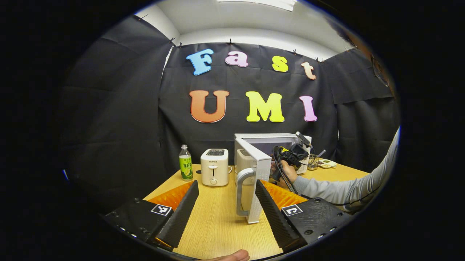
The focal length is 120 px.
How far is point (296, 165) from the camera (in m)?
0.355
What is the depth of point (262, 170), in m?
0.192
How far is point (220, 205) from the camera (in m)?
0.318
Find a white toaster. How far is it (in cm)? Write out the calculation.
Position in the image: (213, 158)
Edge pixels: (201, 167), (228, 167)
Apparent size = 228 - 201 = 27 px
True size ≈ 11.1 cm
Depth = focal length * true size / apparent size = 120 * 11.1 / 27 = 49.3 cm
